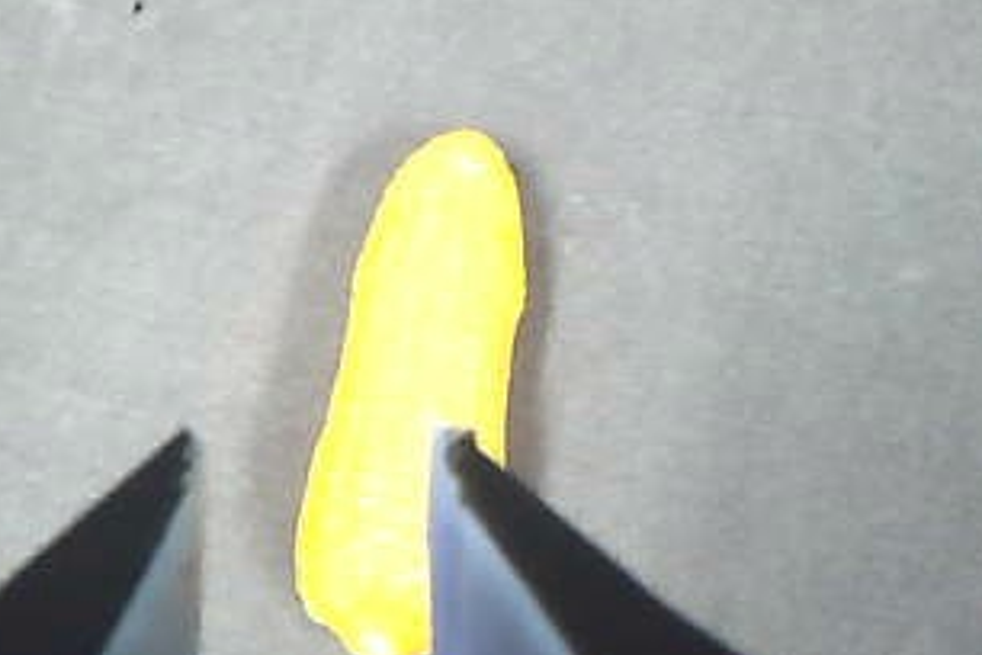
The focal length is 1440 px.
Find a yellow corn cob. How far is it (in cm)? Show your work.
Position in the image: (441, 268)
Edges: (337, 377), (506, 415)
Span in pixels = sqrt((506 - 337)^2 + (415 - 377)^2) = 173 px
Actual span: about 3.9 cm
Distance = focal length * actual span / span in pixels = 1440 * 3.9 / 173 = 32.5 cm
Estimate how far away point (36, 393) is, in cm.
36.7
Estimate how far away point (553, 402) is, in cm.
36.3
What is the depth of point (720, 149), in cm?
39.8
